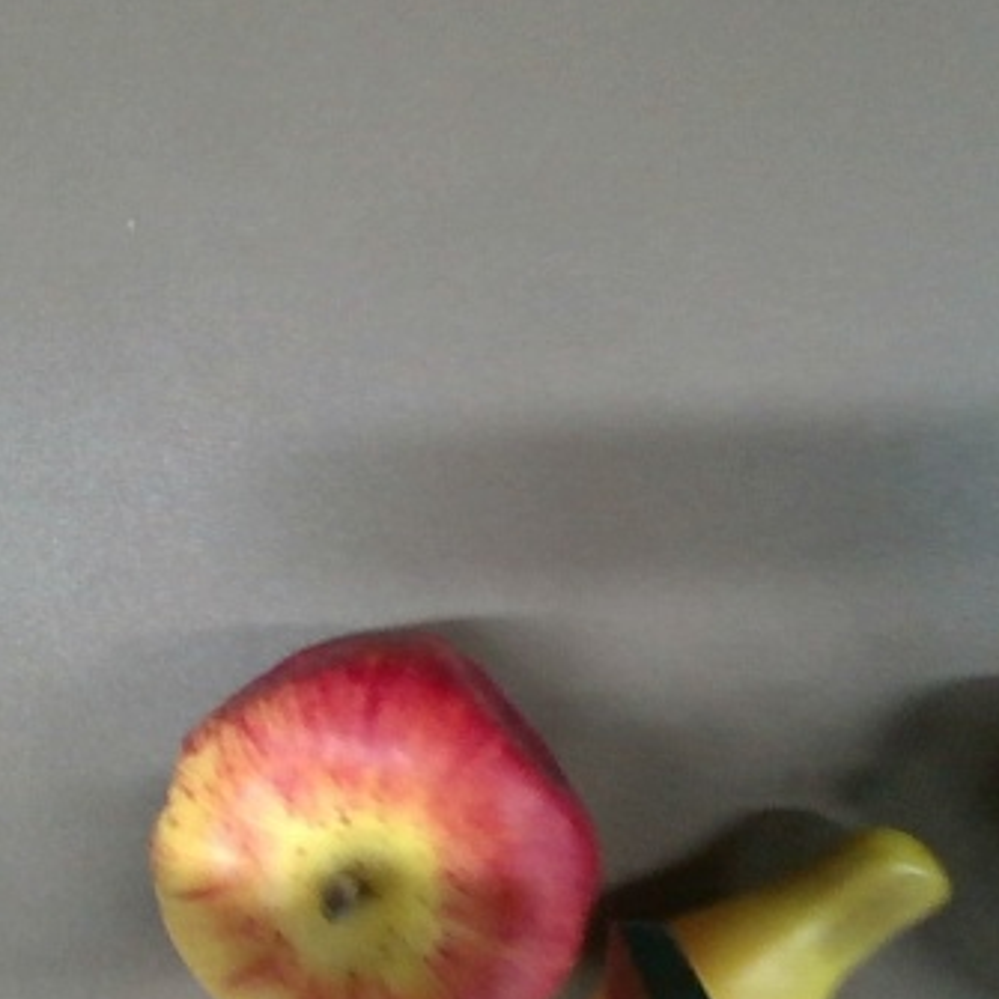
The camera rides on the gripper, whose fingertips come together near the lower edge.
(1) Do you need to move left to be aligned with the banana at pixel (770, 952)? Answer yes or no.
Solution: no
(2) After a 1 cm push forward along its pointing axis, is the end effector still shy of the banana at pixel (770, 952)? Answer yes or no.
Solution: yes
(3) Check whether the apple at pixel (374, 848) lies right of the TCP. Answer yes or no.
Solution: yes
